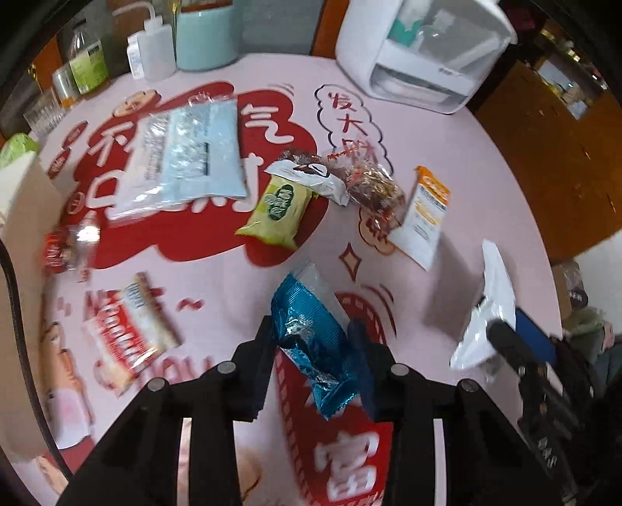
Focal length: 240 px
Prompt: Guess how far the pale blue pack near (186, 155) is from the lens.
Response: 18.5 cm

Prompt: Depth estimate for the pink printed table near (446, 148), please.
Response: 31.2 cm

Prompt: Now determine: the orange-and-white sachet near (425, 217) or the blue foil snack packet near (306, 311), which is farther from the camera?
Response: The orange-and-white sachet

Prompt: Given the white chestnut packet near (311, 175) and the red-and-white packet near (128, 338), return the one closer to the camera.
Response: The red-and-white packet

Prompt: How much distance separates the camera from the green packet near (278, 212)?
Response: 19.1 cm

Prompt: Which one's nearer, the spot at (409, 294) or the spot at (229, 65)?
Response: The spot at (409, 294)

Prompt: The spot at (421, 156) — depth?
Response: 28.4 cm

Prompt: How far back from the lens is the spot at (250, 449)?
Response: 13.9 cm

